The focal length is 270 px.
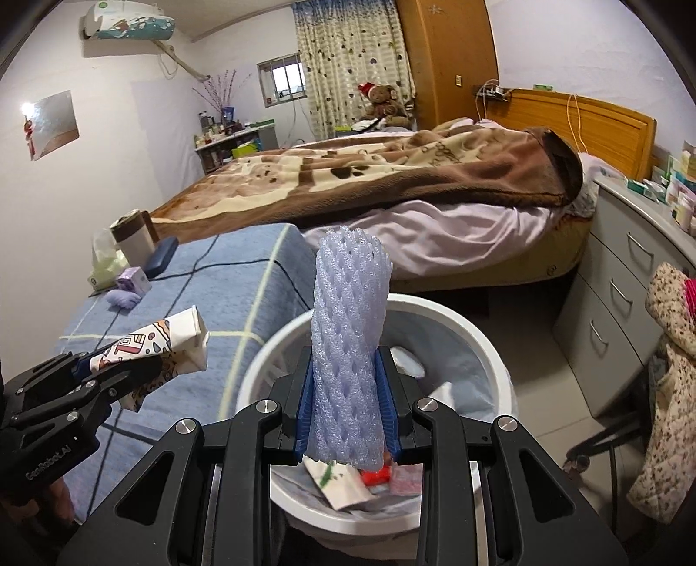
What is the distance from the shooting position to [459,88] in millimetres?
1361

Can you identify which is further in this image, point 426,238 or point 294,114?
point 294,114

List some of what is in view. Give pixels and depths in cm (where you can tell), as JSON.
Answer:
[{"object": "cloth-draped chair", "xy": [670, 392]}, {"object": "cup", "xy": [170, 344], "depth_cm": 11.6}, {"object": "purple foam net sleeve", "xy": [348, 331]}]

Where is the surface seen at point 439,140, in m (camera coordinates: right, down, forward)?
(0.352, -0.532, 0.811)

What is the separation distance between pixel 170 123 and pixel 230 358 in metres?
2.435

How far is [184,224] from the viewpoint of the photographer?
795 mm

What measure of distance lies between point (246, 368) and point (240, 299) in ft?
0.363

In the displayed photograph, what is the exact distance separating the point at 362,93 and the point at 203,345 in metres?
2.694

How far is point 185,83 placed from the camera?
1.683 meters

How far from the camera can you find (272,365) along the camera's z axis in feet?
0.841

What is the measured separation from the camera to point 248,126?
2236 mm

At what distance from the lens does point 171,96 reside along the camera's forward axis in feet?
5.068

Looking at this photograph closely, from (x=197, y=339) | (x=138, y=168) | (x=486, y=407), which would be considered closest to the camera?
(x=197, y=339)

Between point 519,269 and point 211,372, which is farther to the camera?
point 519,269

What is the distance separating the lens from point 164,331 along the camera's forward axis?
4.78 inches

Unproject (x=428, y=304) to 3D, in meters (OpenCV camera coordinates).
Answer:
(0.091, 0.016, 0.268)

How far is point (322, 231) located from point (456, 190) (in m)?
0.335

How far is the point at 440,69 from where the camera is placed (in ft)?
4.253
